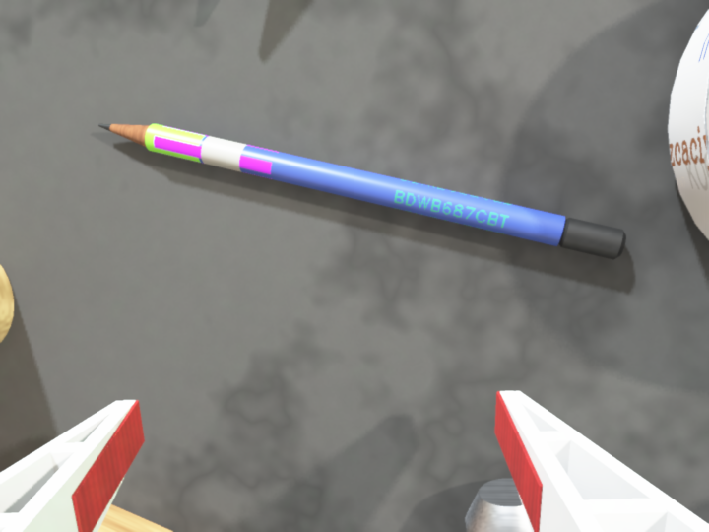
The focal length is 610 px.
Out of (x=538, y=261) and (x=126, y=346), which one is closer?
(x=538, y=261)

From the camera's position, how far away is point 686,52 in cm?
13.0

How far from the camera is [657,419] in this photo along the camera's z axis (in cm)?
14.8

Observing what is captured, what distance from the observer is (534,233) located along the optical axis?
14.3 centimetres

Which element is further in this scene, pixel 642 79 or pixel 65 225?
pixel 65 225

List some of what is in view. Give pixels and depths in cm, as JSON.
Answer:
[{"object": "pen", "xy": [381, 189], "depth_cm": 14.9}]

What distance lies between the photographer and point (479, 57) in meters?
0.15

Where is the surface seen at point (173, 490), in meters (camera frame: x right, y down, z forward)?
(-0.054, 0.067, 0.183)

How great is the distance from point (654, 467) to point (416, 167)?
9.4 centimetres

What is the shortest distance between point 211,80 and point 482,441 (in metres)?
0.12

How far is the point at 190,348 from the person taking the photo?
176mm

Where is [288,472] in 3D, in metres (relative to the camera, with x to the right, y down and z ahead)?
(-0.019, 0.059, 0.173)

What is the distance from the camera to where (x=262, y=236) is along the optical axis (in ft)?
0.55

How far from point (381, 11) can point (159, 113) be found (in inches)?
2.63

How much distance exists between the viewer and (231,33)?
161 mm

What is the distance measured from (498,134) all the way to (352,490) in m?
0.10

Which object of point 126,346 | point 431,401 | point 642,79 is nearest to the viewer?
point 642,79

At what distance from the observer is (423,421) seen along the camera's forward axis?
0.531ft
